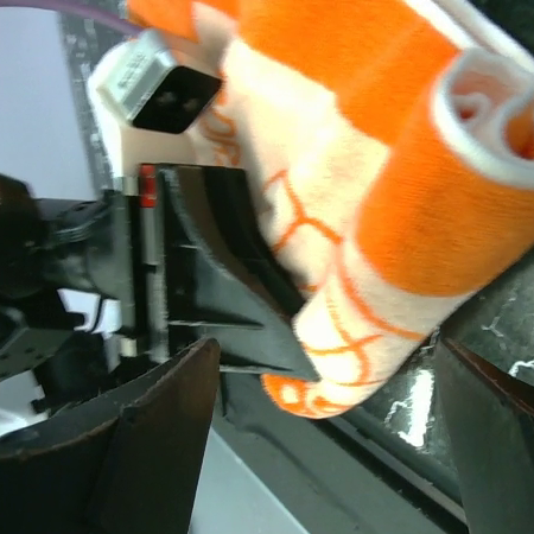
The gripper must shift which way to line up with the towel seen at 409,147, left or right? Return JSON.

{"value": "right"}

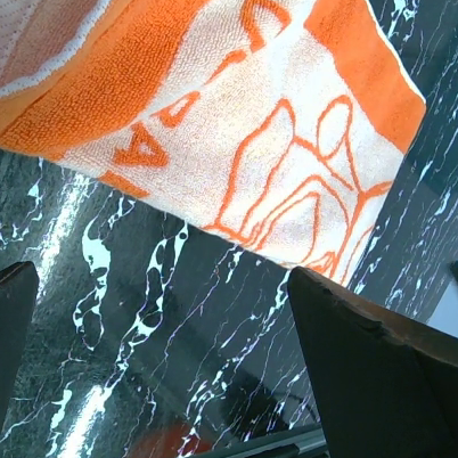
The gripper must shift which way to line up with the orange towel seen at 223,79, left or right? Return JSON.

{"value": "right"}

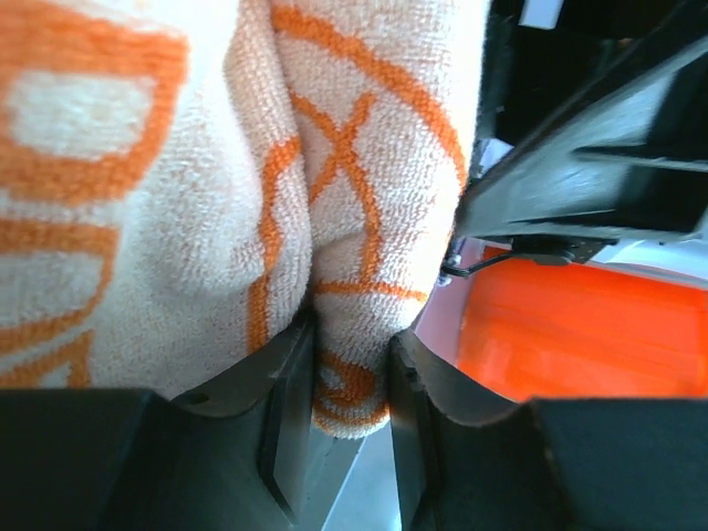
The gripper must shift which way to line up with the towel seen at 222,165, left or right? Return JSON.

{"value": "left"}

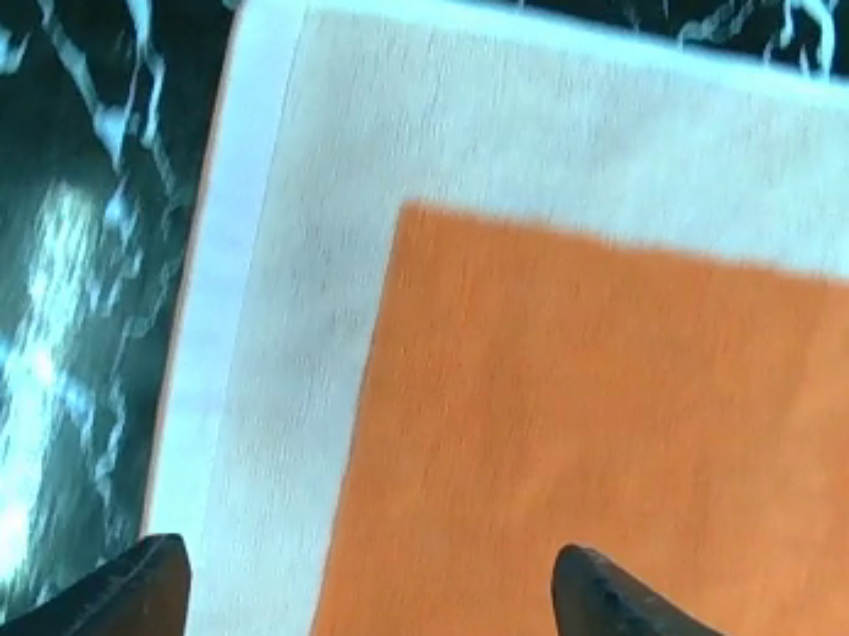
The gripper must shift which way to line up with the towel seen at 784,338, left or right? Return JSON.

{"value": "right"}

